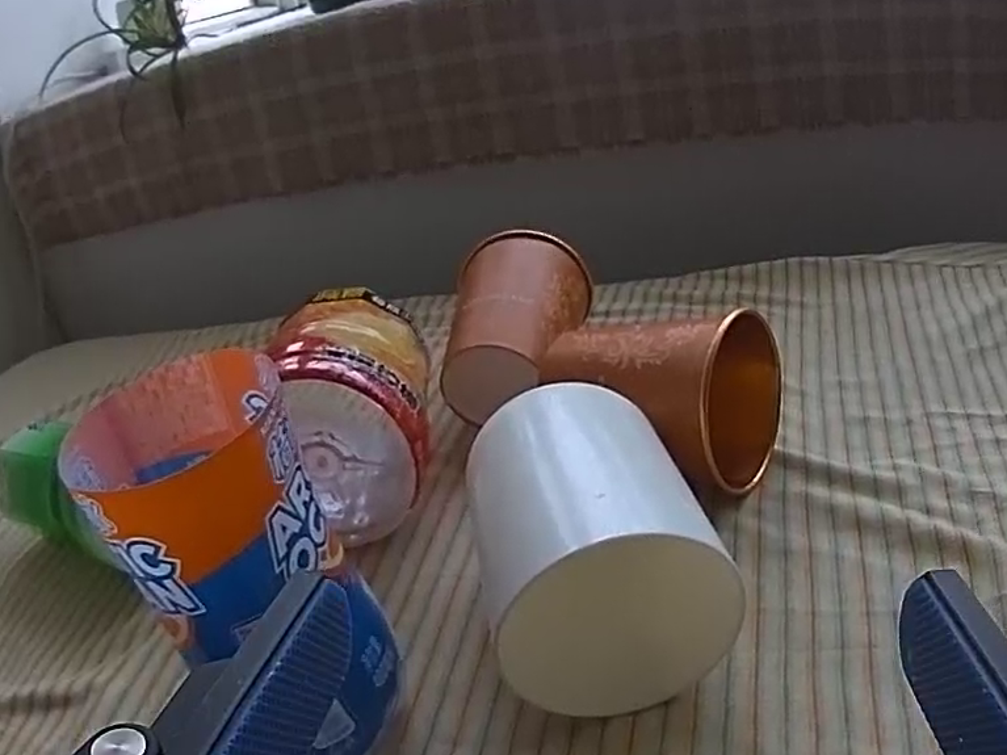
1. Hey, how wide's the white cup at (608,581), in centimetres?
6.7 centimetres
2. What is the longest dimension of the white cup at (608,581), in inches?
4.3 inches
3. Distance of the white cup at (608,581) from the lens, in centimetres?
20.9 centimetres
